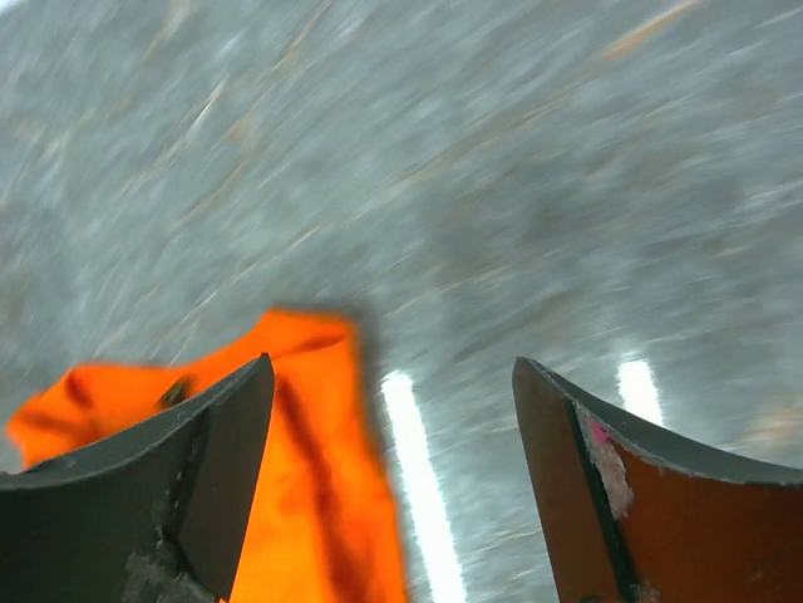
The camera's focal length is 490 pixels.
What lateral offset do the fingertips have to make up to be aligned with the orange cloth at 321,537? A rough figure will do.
3 cm to the left
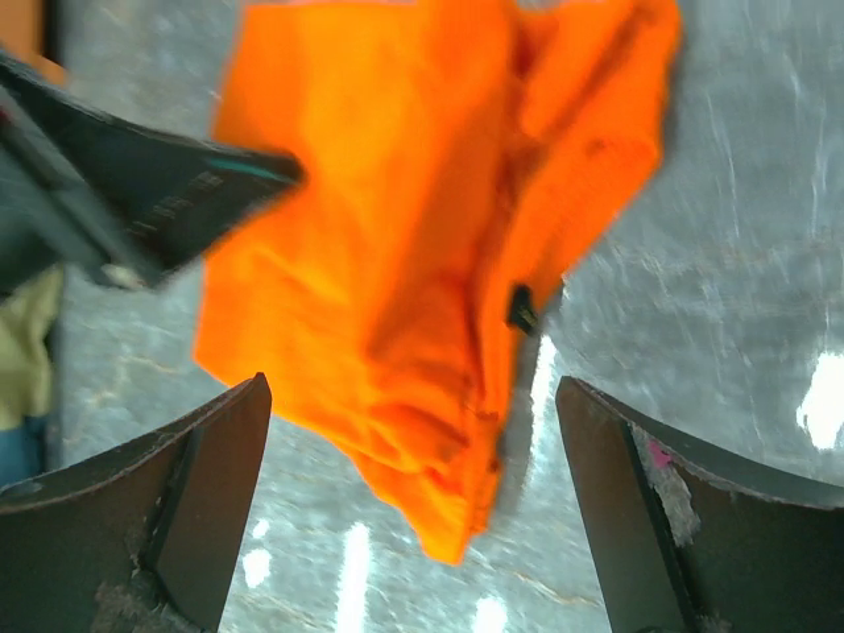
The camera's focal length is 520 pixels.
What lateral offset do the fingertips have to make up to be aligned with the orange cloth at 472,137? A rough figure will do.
2 cm to the right
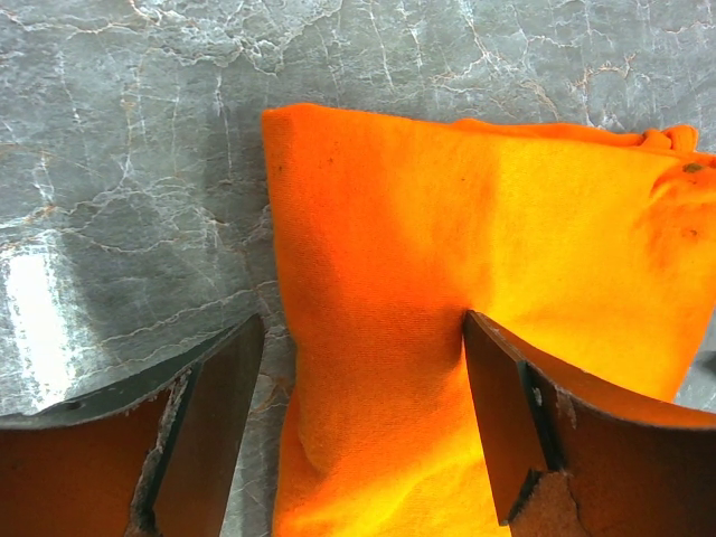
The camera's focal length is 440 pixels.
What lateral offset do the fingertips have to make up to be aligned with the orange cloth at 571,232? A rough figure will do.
8 cm to the right
